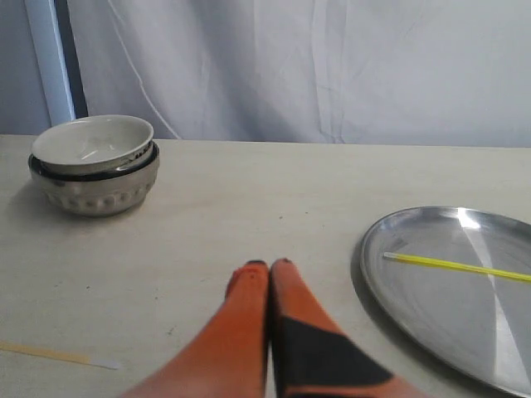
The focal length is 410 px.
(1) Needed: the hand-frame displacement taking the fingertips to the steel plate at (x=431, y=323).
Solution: 14.8 centimetres to the right, 17.8 centimetres down, 20.0 centimetres forward
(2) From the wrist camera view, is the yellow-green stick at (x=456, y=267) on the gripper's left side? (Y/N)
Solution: N
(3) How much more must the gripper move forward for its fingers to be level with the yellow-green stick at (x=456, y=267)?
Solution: 27.8 centimetres
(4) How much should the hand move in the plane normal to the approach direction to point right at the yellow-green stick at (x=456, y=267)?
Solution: 20.3 centimetres to the right, 16.9 centimetres down
